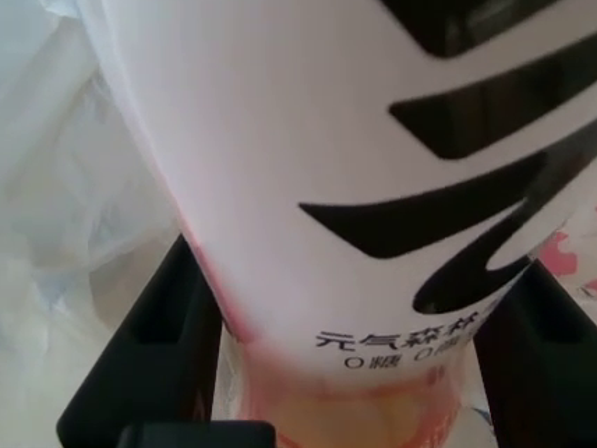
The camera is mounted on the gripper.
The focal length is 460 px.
The distance between the lens and the spot at 17,73 is twelve centimetres.
The camera is separated from the spot at 74,177 by fourteen centimetres.
The spot at 515,332 and the spot at 74,177 sit about thirteen centimetres from each other.
The distance between the camera and the spot at 515,332 comes out to eight centimetres.
Of the spot at 571,384 and the spot at 13,246, the one farther from the camera is the spot at 13,246.
The image puts the spot at 87,430 at a depth of seven centimetres.
